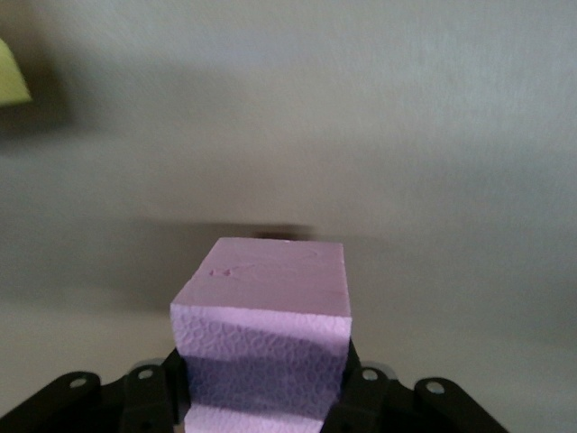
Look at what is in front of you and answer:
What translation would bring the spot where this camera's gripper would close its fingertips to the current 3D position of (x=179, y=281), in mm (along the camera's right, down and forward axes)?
(-57, -25, 45)

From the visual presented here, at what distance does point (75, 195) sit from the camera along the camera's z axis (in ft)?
0.616

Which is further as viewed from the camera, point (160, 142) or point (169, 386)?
point (160, 142)

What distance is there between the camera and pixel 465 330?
0.748 ft

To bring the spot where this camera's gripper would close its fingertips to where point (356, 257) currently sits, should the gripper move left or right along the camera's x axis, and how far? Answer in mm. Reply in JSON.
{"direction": "right", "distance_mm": 49}

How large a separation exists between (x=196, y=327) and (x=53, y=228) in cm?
13.2

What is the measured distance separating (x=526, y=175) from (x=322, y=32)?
0.134 meters

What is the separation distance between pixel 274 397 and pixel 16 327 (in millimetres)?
192

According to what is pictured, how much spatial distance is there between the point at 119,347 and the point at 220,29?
200 mm

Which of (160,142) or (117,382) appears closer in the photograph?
(117,382)

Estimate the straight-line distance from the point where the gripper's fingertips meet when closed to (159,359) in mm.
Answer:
104

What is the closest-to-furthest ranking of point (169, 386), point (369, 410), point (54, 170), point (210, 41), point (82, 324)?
point (369, 410), point (169, 386), point (210, 41), point (54, 170), point (82, 324)

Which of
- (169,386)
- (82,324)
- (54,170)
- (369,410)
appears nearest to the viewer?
(369,410)

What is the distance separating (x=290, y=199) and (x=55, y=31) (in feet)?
0.445

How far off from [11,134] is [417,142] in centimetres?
20.8

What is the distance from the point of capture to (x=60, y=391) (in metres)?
0.102

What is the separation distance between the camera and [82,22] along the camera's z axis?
0.158 m

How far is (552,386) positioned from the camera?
24.8 cm

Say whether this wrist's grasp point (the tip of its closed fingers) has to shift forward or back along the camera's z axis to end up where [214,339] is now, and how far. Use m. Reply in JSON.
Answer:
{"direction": "back", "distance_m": 0.047}

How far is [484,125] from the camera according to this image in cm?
18.0

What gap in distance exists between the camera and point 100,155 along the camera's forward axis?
0.180m

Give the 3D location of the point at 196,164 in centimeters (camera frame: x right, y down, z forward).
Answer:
(-5.0, -2.9, 18.3)

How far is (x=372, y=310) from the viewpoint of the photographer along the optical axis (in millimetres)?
220

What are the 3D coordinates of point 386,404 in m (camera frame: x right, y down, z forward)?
(0.028, 0.055, 0.103)

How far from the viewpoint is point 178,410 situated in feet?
0.394

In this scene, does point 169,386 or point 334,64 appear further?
point 334,64

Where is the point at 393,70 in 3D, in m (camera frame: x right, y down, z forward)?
(0.050, -0.073, 0.169)
